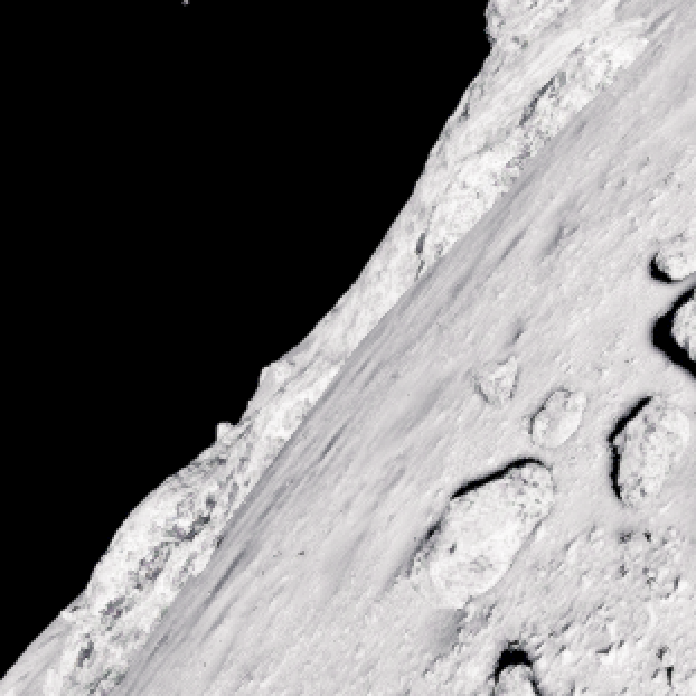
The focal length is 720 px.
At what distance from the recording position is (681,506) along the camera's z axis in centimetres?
429

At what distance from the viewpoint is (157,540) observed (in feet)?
55.3

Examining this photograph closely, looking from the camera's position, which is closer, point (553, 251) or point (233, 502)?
point (553, 251)

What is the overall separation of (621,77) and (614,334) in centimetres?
571

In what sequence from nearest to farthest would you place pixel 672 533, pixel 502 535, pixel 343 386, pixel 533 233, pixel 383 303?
pixel 672 533
pixel 502 535
pixel 533 233
pixel 343 386
pixel 383 303

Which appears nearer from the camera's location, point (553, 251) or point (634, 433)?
point (634, 433)

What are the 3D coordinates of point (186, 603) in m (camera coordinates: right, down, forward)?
(-2.37, 3.78, 12.53)

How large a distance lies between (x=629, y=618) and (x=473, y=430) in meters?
2.72

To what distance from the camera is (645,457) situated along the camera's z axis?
4.40 meters

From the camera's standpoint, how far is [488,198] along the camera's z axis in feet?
37.9

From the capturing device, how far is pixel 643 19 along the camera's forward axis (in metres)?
10.7

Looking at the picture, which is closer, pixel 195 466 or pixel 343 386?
pixel 343 386

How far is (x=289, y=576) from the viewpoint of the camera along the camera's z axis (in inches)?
336

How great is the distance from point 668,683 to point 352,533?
13.9ft

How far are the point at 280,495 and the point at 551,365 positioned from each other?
5.96 m

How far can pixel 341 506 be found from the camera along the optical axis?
333 inches

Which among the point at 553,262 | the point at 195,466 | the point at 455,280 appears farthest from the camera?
the point at 195,466

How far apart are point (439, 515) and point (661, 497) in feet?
7.49

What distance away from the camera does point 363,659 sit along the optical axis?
6134mm

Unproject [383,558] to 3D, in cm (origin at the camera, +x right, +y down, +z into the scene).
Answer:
(38, 178, 683)

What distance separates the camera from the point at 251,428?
17.4 metres

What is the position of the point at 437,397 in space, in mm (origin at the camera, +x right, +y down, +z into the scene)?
(1021, 477, 7957)

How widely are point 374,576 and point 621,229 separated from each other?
12.9 ft
